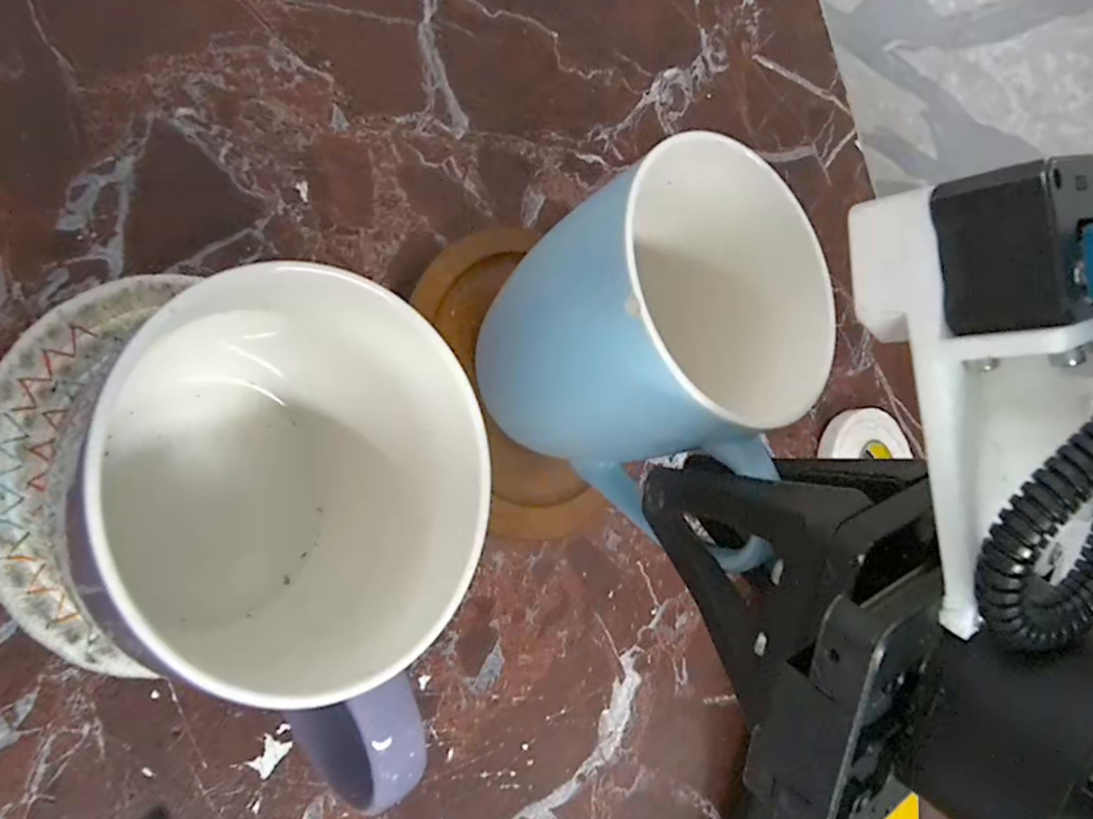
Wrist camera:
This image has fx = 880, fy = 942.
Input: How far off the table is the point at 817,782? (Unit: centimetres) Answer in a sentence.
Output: Its height is 14.6 cm.
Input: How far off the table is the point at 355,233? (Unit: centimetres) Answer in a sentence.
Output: It's 0.0 cm up.
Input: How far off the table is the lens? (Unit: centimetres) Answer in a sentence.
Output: The camera is at 27.8 cm.
